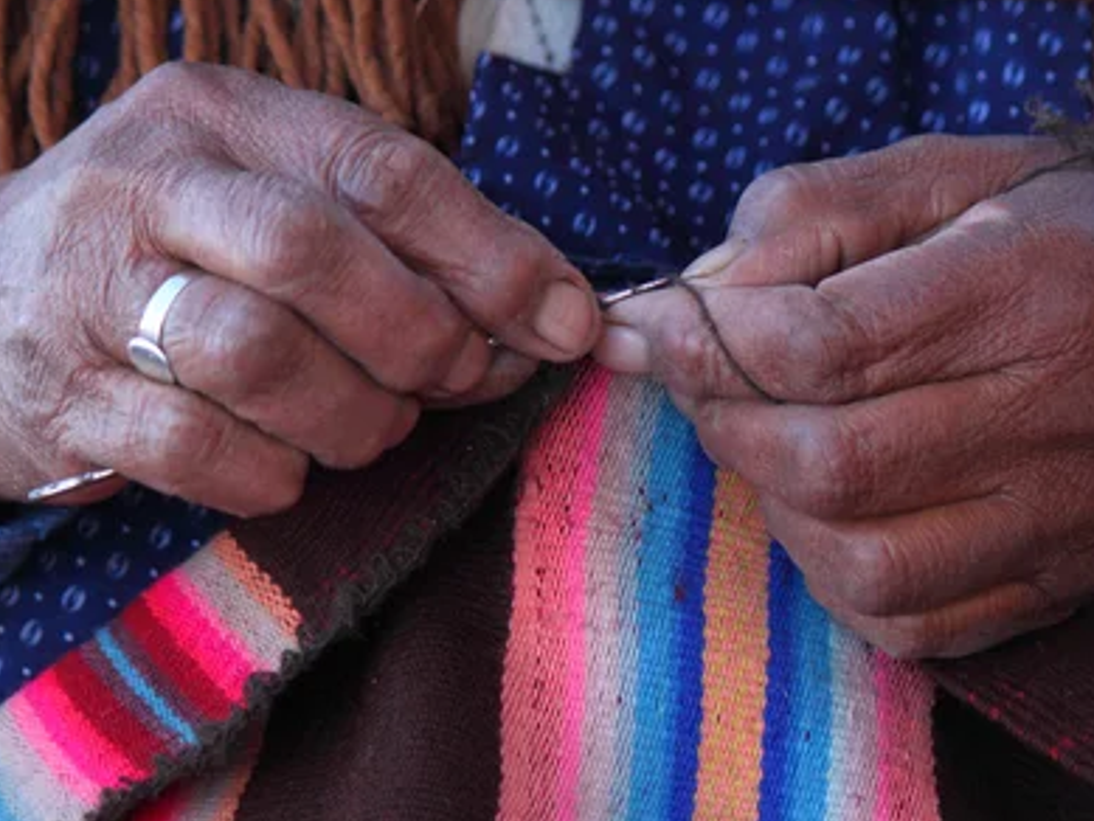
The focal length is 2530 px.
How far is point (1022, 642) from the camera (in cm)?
54.2
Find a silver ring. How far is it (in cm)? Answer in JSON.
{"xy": [153, 330], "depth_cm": 49.2}
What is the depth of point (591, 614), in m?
0.54
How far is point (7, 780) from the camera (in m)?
0.53
